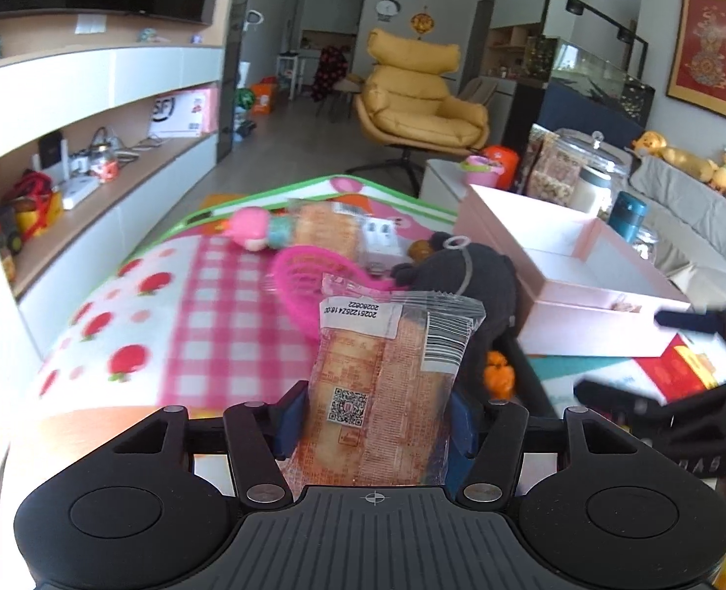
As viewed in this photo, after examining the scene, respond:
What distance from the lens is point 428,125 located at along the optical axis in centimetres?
180.9

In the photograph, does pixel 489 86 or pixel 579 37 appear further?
pixel 489 86

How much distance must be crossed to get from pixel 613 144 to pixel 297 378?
9.242 ft

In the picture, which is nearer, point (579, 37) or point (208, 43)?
point (208, 43)

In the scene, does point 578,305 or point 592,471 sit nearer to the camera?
point 592,471

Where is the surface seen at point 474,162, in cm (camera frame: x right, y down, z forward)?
(32.7, -39.2, 100.4)

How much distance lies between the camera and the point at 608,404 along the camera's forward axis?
0.528 feet

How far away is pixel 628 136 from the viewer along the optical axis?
6.514 ft

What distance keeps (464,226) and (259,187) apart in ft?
5.650

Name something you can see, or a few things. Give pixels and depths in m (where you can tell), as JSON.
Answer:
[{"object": "pink-haired doll", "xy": [259, 231], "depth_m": 0.305}, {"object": "yellow armchair", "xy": [416, 105], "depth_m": 2.116}, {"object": "pink plastic basket", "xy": [299, 278]}, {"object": "small white pack", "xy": [383, 235], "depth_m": 0.371}, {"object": "colourful play mat", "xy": [185, 336], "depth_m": 0.223}, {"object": "open pink cardboard box", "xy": [569, 287], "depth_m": 0.233}]

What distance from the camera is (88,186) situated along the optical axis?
0.982m

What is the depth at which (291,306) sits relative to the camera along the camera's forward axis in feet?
0.695

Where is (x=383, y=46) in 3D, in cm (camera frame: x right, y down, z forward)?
(12.5, -165.1, 203.8)

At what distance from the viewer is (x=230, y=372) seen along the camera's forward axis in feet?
0.685

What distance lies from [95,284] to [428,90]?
223.9 cm

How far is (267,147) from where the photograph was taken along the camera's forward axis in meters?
2.572

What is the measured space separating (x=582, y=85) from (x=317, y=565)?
2835 millimetres

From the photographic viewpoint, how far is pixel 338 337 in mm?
140
